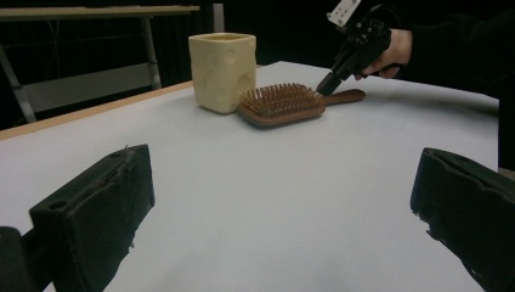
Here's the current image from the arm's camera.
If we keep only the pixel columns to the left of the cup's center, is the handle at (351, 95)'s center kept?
No.
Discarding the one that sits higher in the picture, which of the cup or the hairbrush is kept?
The hairbrush.
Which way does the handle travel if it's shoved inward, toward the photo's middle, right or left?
Left.
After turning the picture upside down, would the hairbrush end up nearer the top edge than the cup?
Yes.
